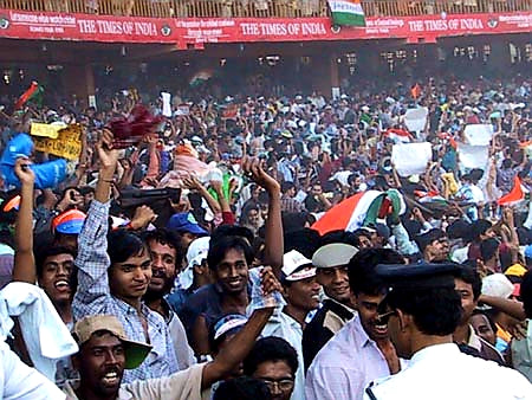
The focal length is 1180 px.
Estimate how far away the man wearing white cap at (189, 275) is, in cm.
572.5
